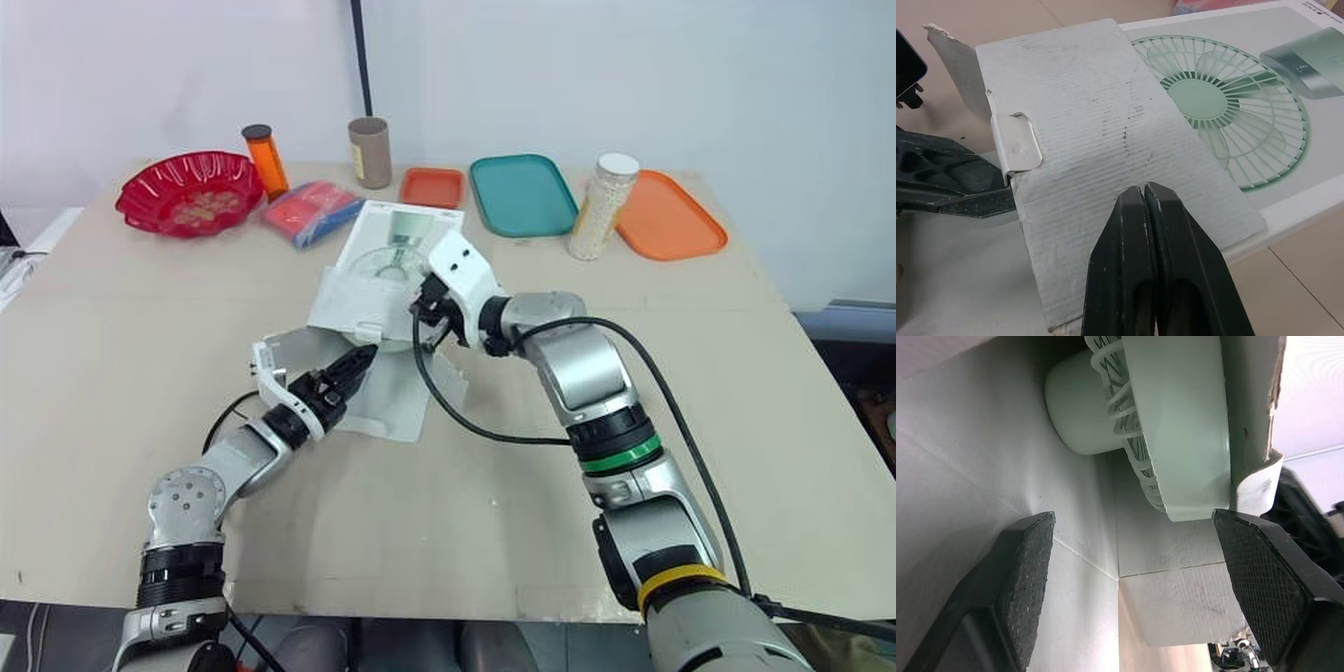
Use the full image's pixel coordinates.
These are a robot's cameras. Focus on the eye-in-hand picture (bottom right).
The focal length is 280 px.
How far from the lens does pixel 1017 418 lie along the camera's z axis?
109 mm

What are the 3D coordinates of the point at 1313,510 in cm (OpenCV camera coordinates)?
(9.8, 0.3, 14.0)

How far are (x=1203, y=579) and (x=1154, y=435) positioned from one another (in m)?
0.13

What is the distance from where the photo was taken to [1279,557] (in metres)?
0.07

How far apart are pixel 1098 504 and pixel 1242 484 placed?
0.339 feet

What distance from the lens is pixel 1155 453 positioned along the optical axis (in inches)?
3.57

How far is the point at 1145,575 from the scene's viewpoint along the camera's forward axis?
0.624 ft

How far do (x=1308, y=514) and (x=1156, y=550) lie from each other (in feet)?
0.30

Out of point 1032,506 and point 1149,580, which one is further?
point 1149,580

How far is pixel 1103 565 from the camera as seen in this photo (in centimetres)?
17.0

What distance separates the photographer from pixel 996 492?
0.09m

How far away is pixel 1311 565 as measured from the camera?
0.06 meters

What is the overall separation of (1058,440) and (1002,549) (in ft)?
0.28

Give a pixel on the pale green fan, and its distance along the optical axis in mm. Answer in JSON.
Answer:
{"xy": [1176, 427], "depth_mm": 84}

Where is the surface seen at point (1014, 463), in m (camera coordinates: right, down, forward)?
(-0.040, -0.016, 0.103)

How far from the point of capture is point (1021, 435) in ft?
0.36

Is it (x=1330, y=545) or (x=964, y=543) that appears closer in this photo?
(x=964, y=543)

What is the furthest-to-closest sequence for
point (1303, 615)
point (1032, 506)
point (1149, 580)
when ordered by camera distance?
point (1149, 580)
point (1032, 506)
point (1303, 615)
